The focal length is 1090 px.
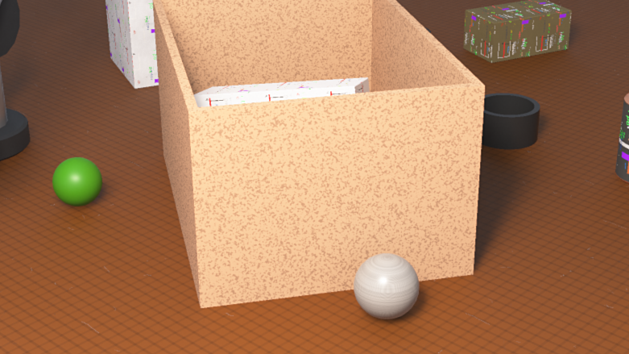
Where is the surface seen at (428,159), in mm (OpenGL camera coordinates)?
(117, 18, -1118)

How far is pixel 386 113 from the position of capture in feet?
3.562

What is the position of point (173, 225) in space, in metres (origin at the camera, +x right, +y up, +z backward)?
(-0.169, -0.058, -1.300)

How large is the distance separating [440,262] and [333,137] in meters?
0.199

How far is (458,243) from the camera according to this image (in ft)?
3.840

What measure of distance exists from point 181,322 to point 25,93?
28.70 inches

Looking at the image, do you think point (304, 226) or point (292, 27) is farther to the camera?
point (292, 27)

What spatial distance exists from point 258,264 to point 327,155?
0.137 meters

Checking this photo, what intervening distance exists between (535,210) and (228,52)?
1.471 ft

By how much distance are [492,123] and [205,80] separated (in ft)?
1.293

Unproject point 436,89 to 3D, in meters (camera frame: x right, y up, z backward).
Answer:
(0.123, 0.088, -1.089)

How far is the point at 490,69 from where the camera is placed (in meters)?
1.786

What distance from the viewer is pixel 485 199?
4.450 feet

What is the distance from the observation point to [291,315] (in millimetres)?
1119

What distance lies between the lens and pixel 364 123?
1.085 m

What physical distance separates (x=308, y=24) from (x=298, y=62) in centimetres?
5.4

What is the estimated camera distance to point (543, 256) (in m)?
1.227

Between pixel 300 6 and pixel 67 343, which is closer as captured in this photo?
pixel 67 343

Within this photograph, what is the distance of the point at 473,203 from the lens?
3.783 feet

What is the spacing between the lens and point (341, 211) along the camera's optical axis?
1122 mm
